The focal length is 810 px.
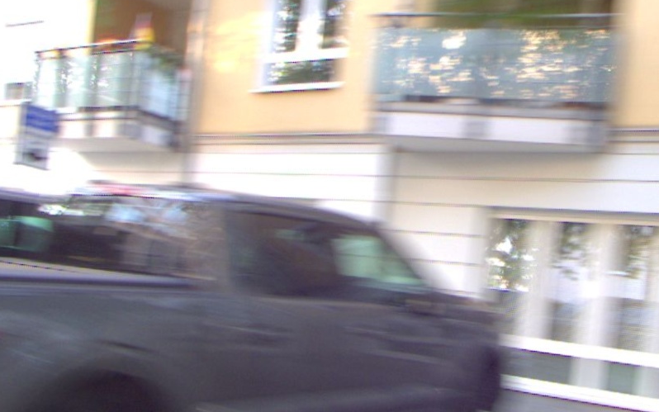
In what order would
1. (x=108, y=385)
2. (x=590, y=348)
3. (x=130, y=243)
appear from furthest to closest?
1. (x=590, y=348)
2. (x=130, y=243)
3. (x=108, y=385)

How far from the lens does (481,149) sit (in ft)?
30.8

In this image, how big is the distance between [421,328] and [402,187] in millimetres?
4614

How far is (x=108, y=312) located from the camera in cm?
397

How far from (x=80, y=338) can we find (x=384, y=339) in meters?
2.25

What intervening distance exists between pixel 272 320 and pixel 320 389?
629 millimetres

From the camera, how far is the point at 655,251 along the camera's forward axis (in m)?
8.48

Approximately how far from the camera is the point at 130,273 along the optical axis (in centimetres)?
483

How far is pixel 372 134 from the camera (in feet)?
31.5

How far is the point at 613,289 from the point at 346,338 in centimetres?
447

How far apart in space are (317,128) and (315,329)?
6562 mm

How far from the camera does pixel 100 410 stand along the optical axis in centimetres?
440

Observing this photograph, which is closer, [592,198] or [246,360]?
[246,360]

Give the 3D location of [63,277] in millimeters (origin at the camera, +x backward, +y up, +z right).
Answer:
(-4545, -373, -1386)

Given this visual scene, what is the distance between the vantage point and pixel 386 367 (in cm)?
555

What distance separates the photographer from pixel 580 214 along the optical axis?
29.1 feet

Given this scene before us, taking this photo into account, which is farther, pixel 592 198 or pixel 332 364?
pixel 592 198

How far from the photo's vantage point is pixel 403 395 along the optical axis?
569 centimetres

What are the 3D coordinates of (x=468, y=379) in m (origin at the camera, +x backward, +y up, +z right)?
(-6.53, -1.36, 1.14)

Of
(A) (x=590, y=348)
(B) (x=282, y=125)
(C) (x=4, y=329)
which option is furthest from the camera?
(B) (x=282, y=125)

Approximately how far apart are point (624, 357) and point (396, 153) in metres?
3.80

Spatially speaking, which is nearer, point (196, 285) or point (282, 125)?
point (196, 285)

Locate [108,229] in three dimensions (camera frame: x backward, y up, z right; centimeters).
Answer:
(-514, -15, -130)
